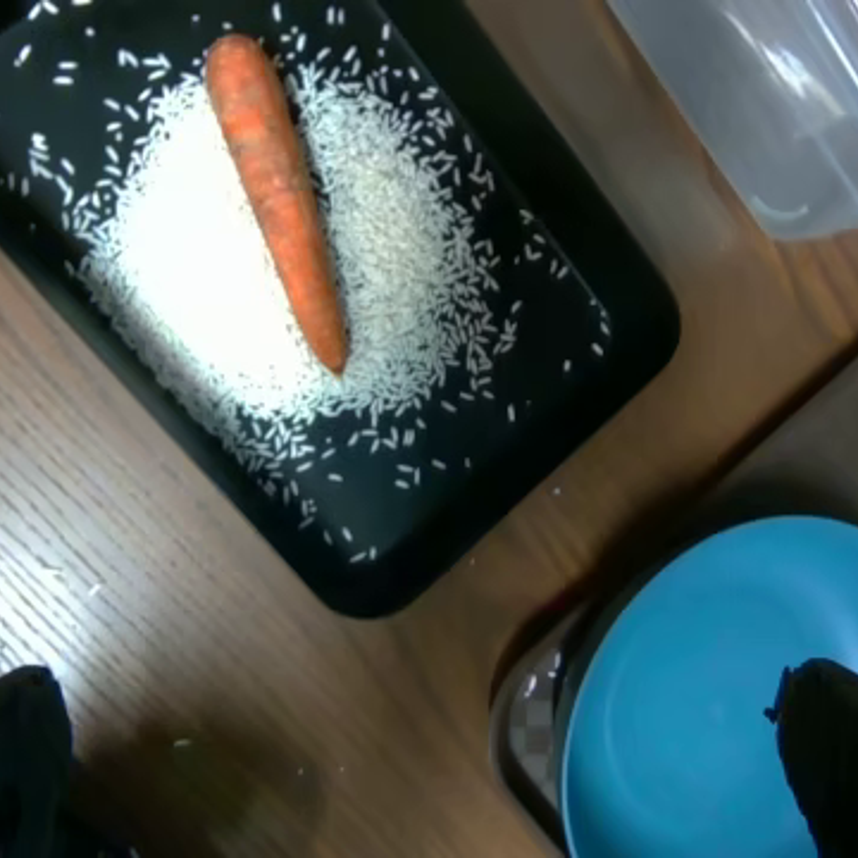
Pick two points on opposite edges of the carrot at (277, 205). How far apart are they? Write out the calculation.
Actual size ≈ 2.3 cm
Opposite edges: (255, 213), (312, 194)
Size in pixels = sqrt((312 - 255)^2 + (213 - 194)^2) = 60 px
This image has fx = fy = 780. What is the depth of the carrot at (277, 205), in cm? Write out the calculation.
Distance from the camera = focal length * actual size / size in pixels = 780 * 2.3 / 60 = 29.9 cm
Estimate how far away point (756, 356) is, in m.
0.37
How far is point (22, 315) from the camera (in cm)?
29.0
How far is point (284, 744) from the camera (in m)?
0.32
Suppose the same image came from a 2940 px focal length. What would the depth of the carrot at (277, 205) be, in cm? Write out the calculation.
Distance from the camera = focal length * actual size / size in pixels = 2940 * 2.3 / 60 = 112.7 cm
